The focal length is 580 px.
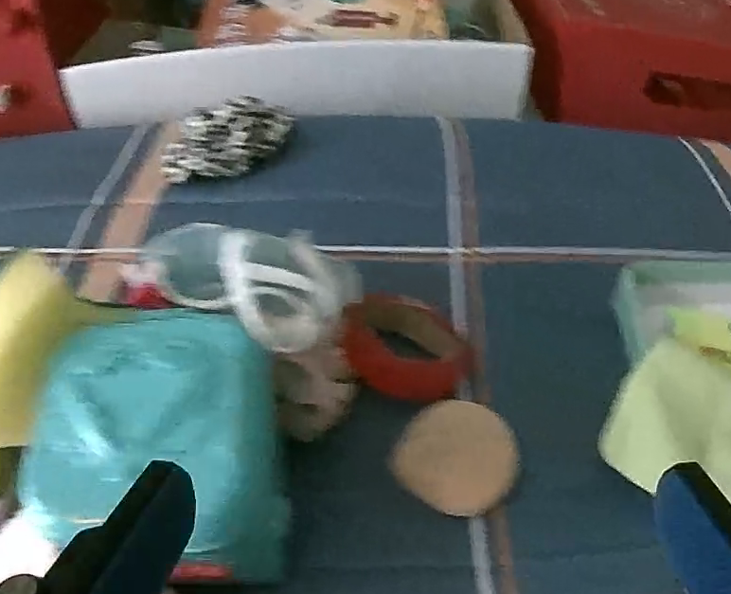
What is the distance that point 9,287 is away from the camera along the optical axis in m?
0.176

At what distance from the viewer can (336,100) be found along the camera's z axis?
18.20 inches

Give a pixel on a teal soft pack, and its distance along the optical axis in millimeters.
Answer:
(159, 413), 165 millimeters

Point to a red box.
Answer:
(661, 53)

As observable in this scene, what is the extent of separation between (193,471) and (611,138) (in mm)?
389

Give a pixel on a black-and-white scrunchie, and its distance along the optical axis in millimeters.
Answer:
[230, 138], 362 millimeters

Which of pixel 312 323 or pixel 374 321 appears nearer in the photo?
pixel 312 323

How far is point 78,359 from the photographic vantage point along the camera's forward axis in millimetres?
180

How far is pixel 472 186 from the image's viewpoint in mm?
365

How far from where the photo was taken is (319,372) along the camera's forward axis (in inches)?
8.59

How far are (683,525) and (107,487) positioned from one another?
14.9 cm

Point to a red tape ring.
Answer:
(405, 351)

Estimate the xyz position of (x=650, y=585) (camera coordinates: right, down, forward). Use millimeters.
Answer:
(114, 119, 197)

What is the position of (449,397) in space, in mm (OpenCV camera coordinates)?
(38, 46, 261)

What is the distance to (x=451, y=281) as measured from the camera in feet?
1.017

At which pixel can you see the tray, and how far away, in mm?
[642,290], 278 mm

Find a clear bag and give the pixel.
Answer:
(235, 271)

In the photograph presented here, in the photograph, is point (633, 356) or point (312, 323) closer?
point (312, 323)

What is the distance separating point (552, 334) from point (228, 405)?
178 mm

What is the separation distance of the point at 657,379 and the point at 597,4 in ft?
1.467

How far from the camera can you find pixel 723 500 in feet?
0.270

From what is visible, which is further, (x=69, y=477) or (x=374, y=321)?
(x=374, y=321)

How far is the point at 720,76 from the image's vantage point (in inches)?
18.79
